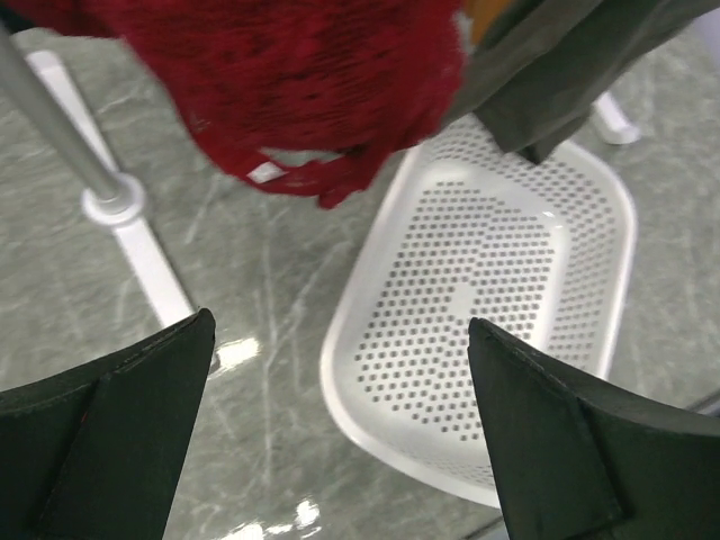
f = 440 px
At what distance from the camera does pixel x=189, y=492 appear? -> That's 38.8 cm.
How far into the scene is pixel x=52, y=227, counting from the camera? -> 42.9 cm or so.
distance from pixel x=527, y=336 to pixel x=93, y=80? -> They're about 55.2 cm apart.
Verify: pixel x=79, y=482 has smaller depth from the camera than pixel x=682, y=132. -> Yes.
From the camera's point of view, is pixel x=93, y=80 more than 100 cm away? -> No.
